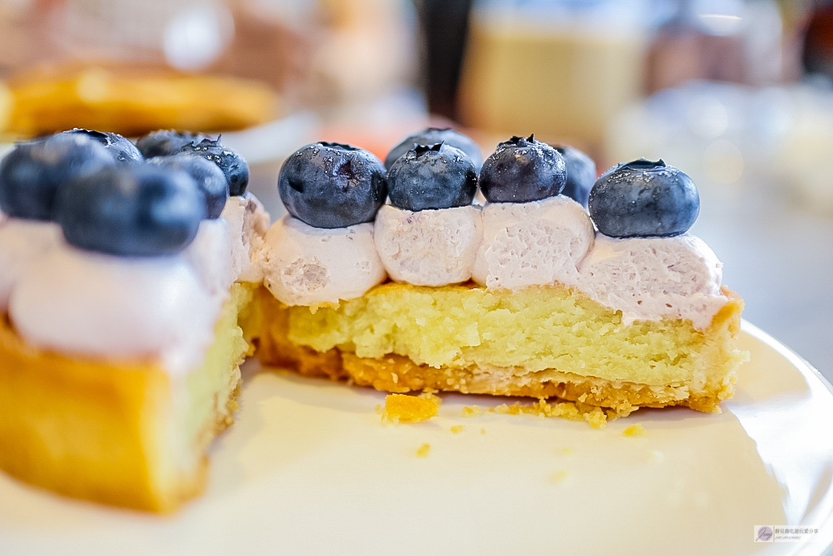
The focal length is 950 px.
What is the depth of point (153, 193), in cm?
11.0
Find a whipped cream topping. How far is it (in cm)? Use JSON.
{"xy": [115, 308], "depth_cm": 10.9}
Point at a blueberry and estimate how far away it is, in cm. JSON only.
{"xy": [132, 211], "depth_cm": 10.9}
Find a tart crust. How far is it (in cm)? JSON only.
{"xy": [510, 378], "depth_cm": 14.2}
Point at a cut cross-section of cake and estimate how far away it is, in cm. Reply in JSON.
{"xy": [517, 289], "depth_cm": 13.8}
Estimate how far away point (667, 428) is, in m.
0.133
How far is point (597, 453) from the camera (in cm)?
12.8
